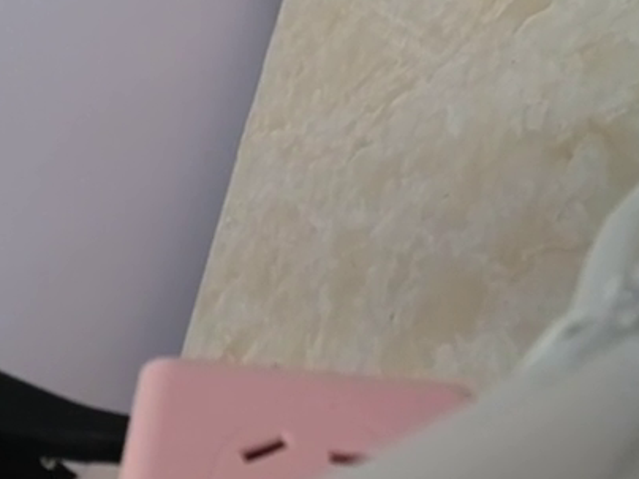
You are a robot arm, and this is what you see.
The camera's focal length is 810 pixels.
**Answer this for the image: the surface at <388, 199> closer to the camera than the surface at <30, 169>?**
Yep.

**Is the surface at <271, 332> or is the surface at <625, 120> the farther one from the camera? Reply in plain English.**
Checking the surface at <271, 332> against the surface at <625, 120>, the farther from the camera turns out to be the surface at <271, 332>.

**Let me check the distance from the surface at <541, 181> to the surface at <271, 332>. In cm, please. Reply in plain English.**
distance from the surface at <541, 181> to the surface at <271, 332> is roughly 23.6 cm

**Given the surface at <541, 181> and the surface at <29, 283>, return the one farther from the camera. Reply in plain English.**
When the surface at <541, 181> and the surface at <29, 283> are compared by camera distance, the farther is the surface at <29, 283>.

